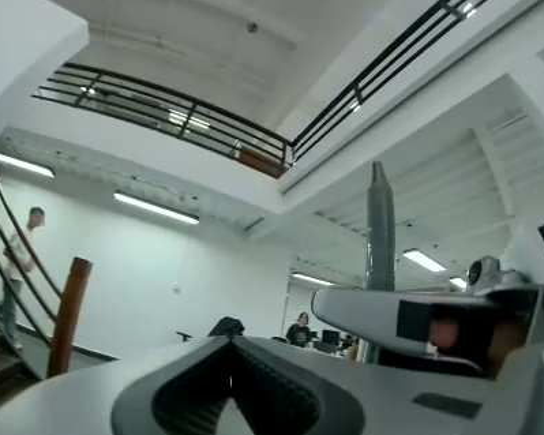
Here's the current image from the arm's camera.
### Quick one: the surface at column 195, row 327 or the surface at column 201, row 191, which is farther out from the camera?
The surface at column 195, row 327

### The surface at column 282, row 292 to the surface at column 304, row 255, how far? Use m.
About 1.21 m

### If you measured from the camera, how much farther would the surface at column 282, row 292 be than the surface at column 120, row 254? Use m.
About 1.18 m

